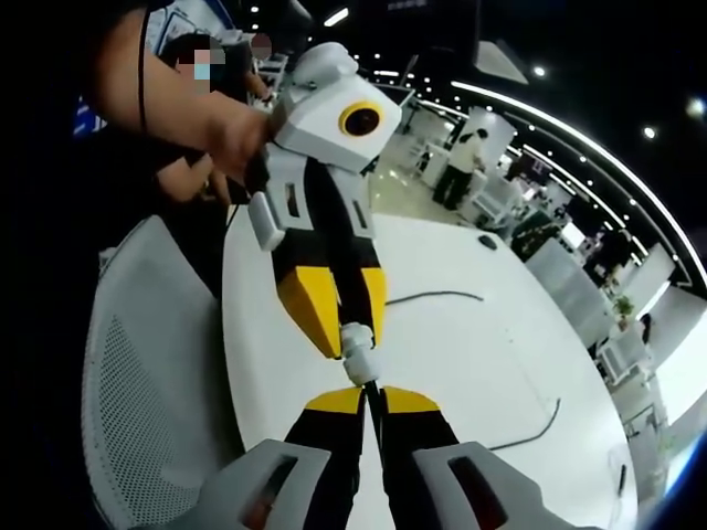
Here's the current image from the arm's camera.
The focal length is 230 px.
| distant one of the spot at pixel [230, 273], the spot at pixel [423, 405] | The spot at pixel [230, 273] |
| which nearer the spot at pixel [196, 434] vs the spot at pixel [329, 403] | The spot at pixel [329, 403] |
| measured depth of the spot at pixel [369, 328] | 13 cm |
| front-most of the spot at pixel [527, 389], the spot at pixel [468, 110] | The spot at pixel [527, 389] |
